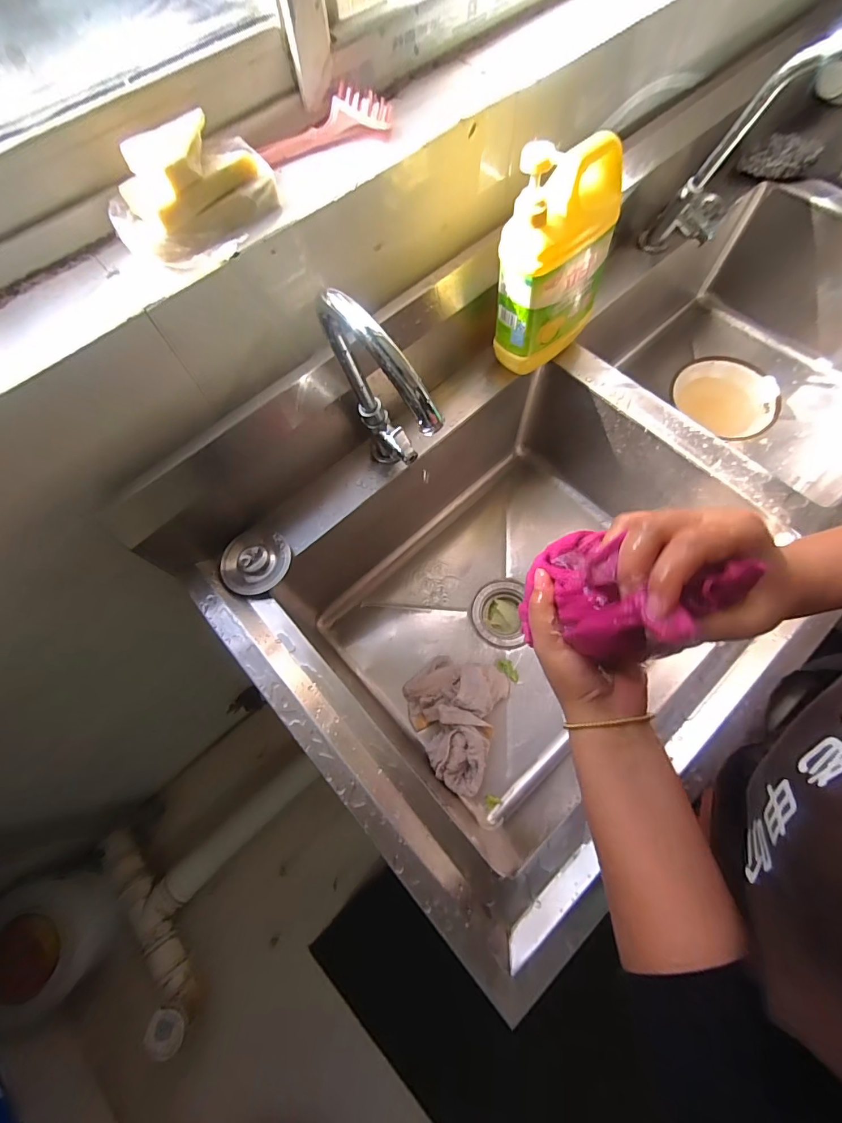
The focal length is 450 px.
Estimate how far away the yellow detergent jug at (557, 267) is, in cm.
52.5
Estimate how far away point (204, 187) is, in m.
0.349
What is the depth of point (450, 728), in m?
0.628
